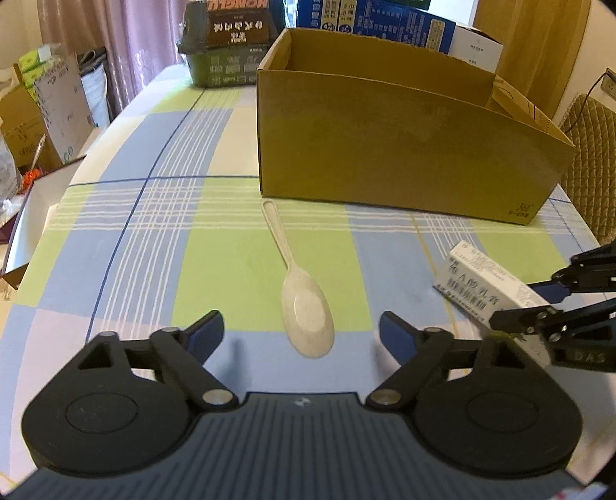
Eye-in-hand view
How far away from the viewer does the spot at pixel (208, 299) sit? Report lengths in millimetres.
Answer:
204 millimetres
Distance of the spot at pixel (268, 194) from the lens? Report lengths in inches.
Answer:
10.8 inches
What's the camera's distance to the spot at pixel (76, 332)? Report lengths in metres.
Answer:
0.168 metres
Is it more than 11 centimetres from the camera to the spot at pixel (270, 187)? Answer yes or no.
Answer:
Yes
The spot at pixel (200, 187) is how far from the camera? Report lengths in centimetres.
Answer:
28.1 centimetres
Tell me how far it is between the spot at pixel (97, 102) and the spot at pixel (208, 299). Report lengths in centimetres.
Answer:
140.9 centimetres
